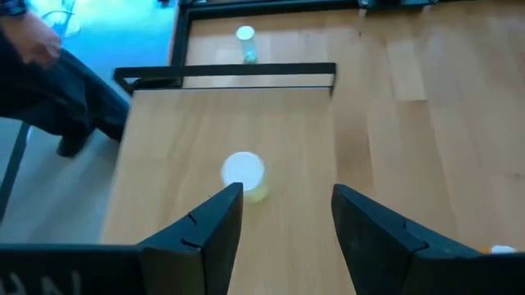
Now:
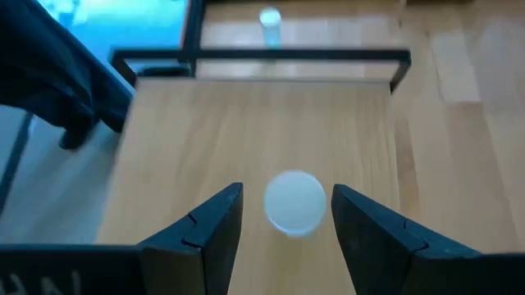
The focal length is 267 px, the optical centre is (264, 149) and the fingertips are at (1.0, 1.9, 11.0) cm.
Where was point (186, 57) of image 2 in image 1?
[174, 72]
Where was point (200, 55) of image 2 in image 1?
[185, 72]
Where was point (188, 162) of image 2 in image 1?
[175, 157]
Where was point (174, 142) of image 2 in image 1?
[165, 141]
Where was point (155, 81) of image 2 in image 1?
[148, 92]
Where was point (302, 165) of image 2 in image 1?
[264, 156]
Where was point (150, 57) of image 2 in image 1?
[144, 72]
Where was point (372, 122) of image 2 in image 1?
[317, 120]
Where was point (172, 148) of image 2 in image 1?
[164, 146]
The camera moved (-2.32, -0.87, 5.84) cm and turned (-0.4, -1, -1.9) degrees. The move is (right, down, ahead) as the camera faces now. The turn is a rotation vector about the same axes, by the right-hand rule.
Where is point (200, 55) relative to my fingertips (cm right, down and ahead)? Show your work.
In image 1: (185, 72)
Lens distortion: small
With the camera's turn undone = (185, 72) rotated by (0.4, 1, 1.9) degrees = (192, 68)
Disparity in y = 68 − 55 = 13 px
Pixels from centre = 68 − 149 = -81 px
Depth = (focal length × move down − pixels from centre × move ahead) / disparity = (267 × (-0.87) − (-81) × 5.84) / 13 = (-232.29 − (-473.04)) / 13 = 240.75 / 13 = 18.5 cm
Right of the camera = (x − centre x) × depth / focal length = (200 − 264) × 18.5 / 267 = -4.4 cm
Down from the camera = (y − centre y) × depth / focal length = (55 − 149) × 18.5 / 267 = -6.5 cm
Offset = (right, down, depth) − fingertips = (-4.4, -6.5, 18.5) − (1.0, 1.9, 11.0) = (-5.4, -8.4, 7.5) cm
Would closing now pinch that exact spot? no
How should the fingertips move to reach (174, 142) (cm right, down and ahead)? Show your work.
In image 1: (165, 141)
Lens distortion: small
With the camera's turn undone = (165, 141) rotated by (0.4, 1, 1.9) degrees = (171, 136)
Disparity in y = 136 − 142 = -6 px, too small to triangulate
Estimated depth ≈ 20.2 cm
Right of the camera = (x − centre x) × depth / focal length = (174 − 264) × 20.2 / 267 = -6.8 cm
Down from the camera = (y − centre y) × depth / focal length = (142 − 149) × 20.2 / 267 = -0.5 cm
Offset = (right, down, depth) − fingertips = (-6.8, -0.5, 20.2) − (1.0, 1.9, 11.0) = (-7.8, -2.4, 9.2) cm
Would closing now pinch that exact spot? no
